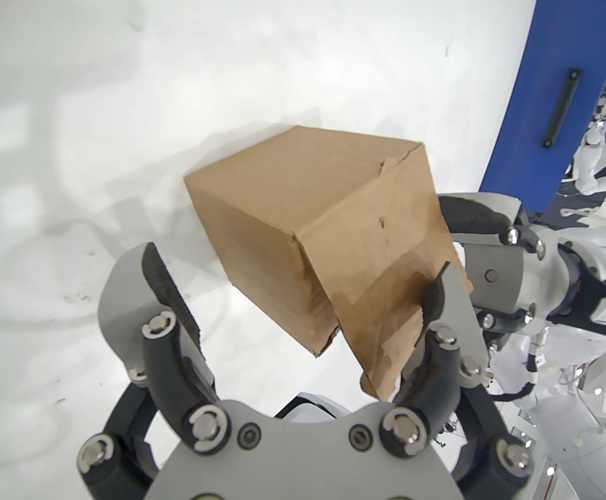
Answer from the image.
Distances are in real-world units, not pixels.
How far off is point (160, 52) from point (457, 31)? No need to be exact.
About 28cm.

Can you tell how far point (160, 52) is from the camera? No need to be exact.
Around 10cm.

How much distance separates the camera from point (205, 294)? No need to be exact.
Depth: 17cm.

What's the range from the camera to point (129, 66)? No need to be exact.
The camera is 10cm from point (129, 66).

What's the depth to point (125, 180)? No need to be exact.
Approximately 11cm.

